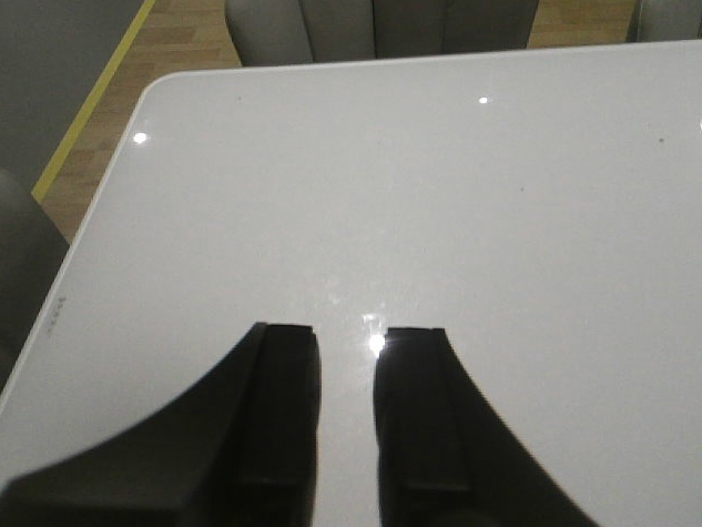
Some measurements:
I want to know how far the spot at pixel <680, 229> is from the camera. Answer in cm. Just the number. Answer: 50.4
Am I right that the spot at pixel <665, 75> is closer to the camera than the spot at pixel <232, 257>, or not? (Y/N) Answer: N.
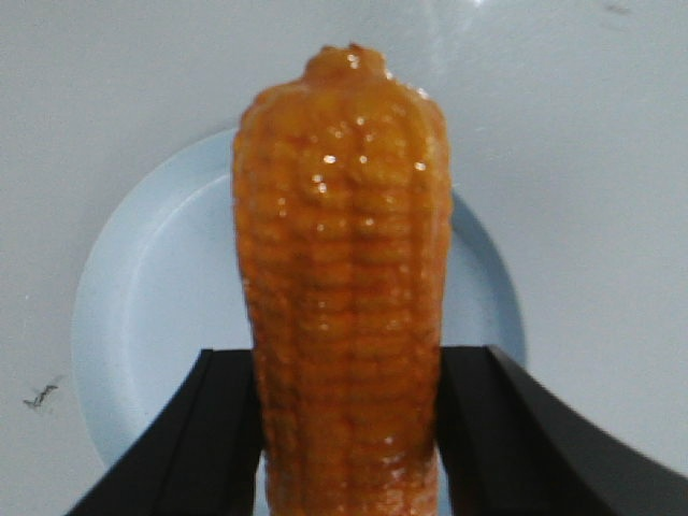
I want to know how far the spot at pixel <48, 189> is from the camera. Answer in cm. Just the number. Answer: 24.2
Am I right that the spot at pixel <295, 216> is closer to the camera than the spot at pixel <470, 76>, or not? (Y/N) Answer: Y.
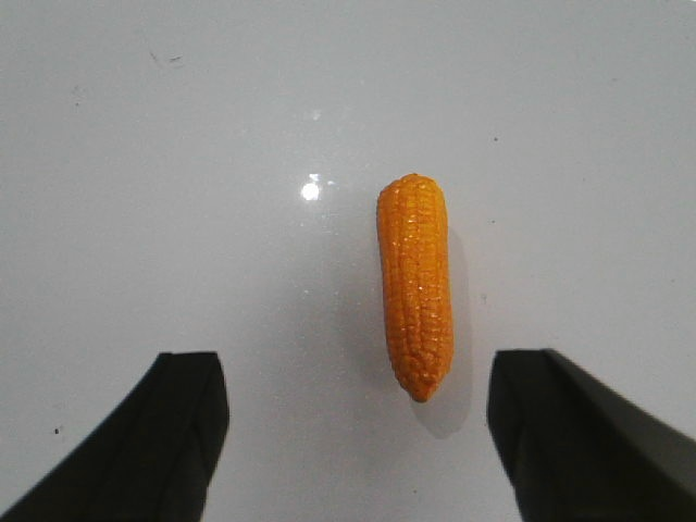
I want to know how far the spot at pixel <375, 387> is from the camera. Answer in cm. Just the number. Answer: 32.6
Am I right that the spot at pixel <437, 38> is closer to the camera than the spot at pixel <687, 162>, or not? (Y/N) Answer: N.
